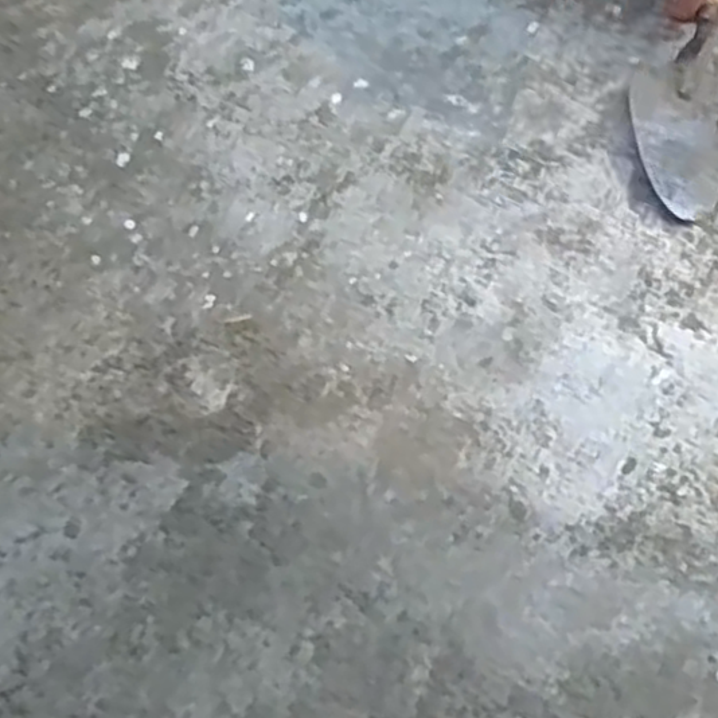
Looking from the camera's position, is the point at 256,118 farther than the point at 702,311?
Yes

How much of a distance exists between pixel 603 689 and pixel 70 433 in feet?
1.352

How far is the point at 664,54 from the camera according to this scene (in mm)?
837

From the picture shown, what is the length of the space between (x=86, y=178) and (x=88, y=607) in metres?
0.379

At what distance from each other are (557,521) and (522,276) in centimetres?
19.3

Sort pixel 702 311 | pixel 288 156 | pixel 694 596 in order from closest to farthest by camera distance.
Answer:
pixel 694 596 → pixel 702 311 → pixel 288 156

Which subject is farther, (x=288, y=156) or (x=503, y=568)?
(x=288, y=156)

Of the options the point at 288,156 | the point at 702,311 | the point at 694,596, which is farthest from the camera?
the point at 288,156

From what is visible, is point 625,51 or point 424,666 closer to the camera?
point 424,666

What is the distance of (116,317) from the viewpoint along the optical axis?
79.5 cm

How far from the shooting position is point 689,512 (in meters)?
0.650

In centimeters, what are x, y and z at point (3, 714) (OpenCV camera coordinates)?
(-21.6, 21.5, 66.7)

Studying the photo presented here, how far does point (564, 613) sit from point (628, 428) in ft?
0.438

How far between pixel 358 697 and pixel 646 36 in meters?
0.614

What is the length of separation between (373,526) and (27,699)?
235mm

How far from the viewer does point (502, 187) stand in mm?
799

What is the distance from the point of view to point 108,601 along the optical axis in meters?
0.687

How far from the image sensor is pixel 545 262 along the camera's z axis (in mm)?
757

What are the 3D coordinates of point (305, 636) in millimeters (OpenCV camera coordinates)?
(-31, 171, 653)

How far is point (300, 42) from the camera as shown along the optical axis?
923 millimetres

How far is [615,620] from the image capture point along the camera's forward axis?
62.4 cm

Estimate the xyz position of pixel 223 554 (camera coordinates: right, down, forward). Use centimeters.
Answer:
(-8.7, 12.7, 68.8)

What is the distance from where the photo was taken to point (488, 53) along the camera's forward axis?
2.869ft
